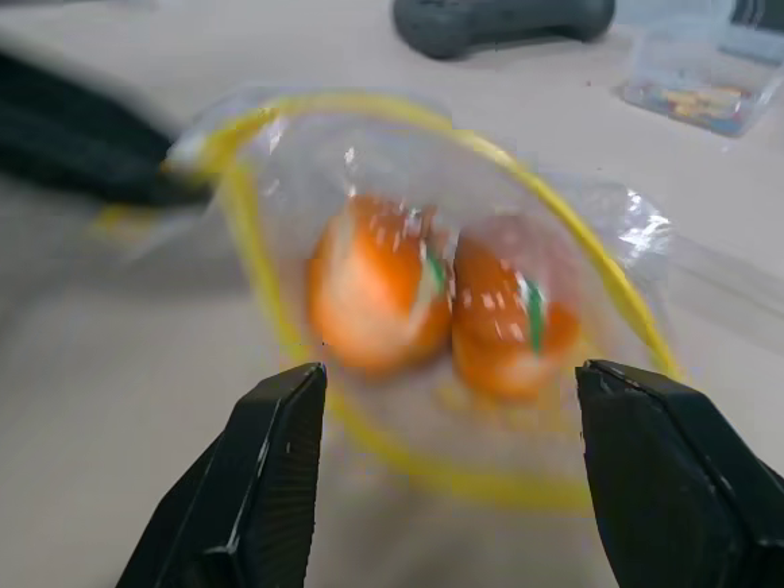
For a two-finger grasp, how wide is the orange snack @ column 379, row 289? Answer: 4.5 centimeters
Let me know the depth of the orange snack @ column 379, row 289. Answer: 15.2 centimeters
